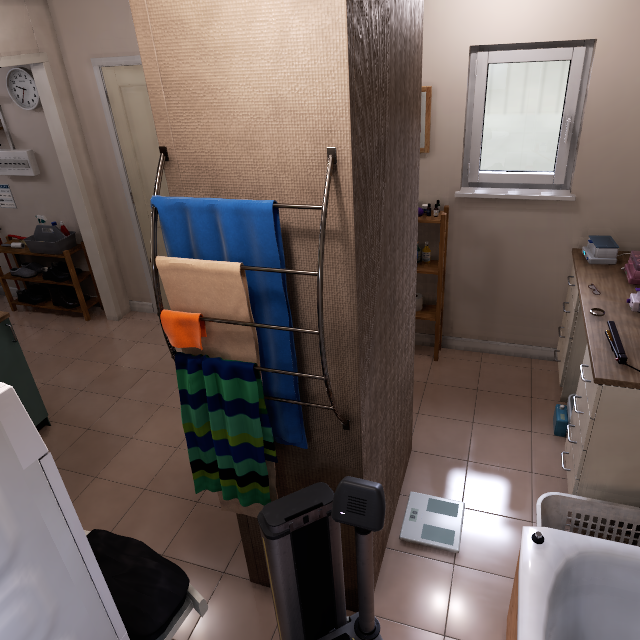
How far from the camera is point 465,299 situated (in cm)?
370.3

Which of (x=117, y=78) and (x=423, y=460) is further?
(x=117, y=78)

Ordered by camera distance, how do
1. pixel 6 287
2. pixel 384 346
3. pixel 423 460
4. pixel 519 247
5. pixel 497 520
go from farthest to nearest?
1. pixel 6 287
2. pixel 519 247
3. pixel 423 460
4. pixel 497 520
5. pixel 384 346

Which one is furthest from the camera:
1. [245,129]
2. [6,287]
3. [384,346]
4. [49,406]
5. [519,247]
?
[6,287]

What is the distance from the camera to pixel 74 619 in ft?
3.115

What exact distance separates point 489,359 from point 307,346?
2.495m

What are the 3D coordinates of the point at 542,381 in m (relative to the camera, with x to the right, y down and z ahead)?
(1.477, 0.408, 3.512)

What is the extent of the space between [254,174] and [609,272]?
7.798 feet

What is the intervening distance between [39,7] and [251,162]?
10.689 feet

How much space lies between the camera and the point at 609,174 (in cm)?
303.5

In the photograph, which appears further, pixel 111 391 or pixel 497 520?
pixel 111 391

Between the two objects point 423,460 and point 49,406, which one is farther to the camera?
point 49,406

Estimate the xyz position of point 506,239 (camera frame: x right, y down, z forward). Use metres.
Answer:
(1.200, -0.518, 3.406)

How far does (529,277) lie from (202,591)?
2663 millimetres

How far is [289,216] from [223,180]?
20.5 cm

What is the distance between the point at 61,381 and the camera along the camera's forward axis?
12.745 feet

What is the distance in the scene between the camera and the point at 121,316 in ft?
15.310

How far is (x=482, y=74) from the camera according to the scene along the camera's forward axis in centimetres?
305.1

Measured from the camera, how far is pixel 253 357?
4.997 feet

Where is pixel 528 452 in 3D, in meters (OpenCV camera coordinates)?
(1.169, 0.743, 2.966)

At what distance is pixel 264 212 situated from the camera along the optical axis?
1.333 metres

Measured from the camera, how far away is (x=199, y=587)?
2.382 metres

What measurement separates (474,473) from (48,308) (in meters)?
3.905
